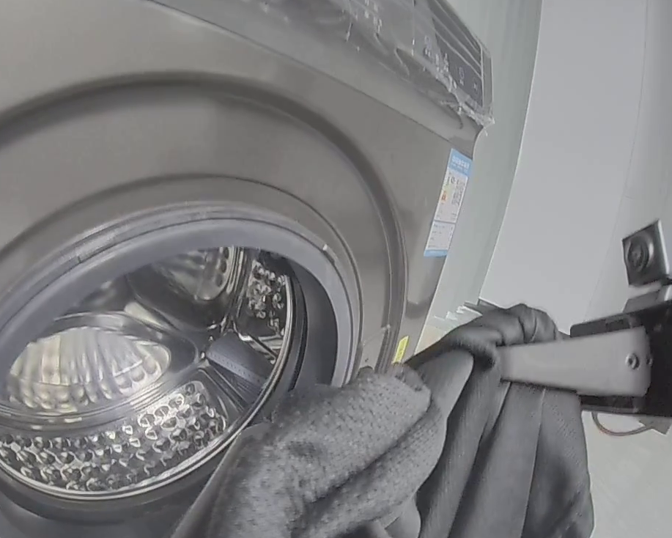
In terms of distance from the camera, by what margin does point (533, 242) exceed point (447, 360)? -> Around 217.3 centimetres
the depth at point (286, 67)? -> Around 19.0 centimetres
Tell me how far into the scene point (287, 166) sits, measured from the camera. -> Around 23.1 centimetres
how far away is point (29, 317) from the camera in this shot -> Around 13.9 centimetres
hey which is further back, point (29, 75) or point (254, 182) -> Point (254, 182)
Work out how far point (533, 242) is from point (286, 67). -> Around 248.8 centimetres
